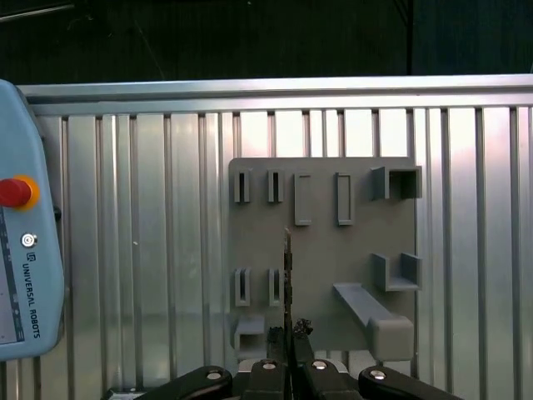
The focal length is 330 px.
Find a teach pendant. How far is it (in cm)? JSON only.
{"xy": [26, 250], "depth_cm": 33.9}
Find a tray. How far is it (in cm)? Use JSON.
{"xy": [324, 242], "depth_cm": 37.0}
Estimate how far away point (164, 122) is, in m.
0.378
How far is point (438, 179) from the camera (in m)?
0.375
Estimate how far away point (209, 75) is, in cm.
115.4
